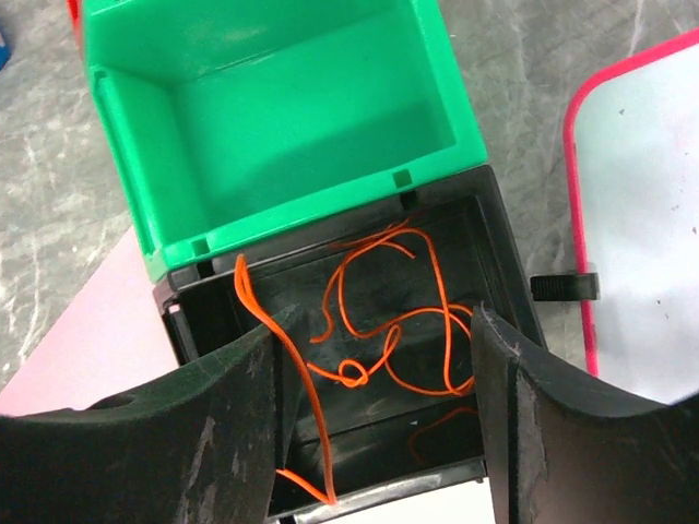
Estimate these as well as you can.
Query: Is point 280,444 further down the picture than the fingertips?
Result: yes
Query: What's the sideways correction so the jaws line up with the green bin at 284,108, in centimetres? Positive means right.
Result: -6.6
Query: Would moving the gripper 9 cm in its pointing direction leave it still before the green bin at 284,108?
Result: yes
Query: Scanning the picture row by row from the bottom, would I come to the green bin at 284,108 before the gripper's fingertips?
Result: no
